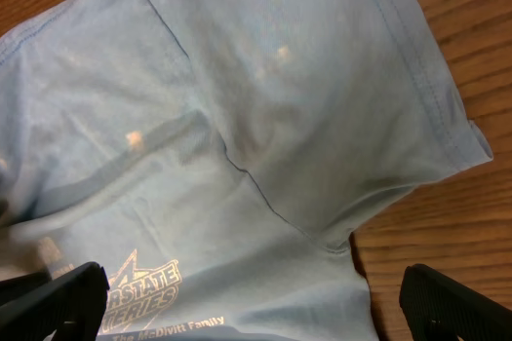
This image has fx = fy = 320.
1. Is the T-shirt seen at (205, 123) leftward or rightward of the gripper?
left
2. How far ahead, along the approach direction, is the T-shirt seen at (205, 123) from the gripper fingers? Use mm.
~111 millimeters
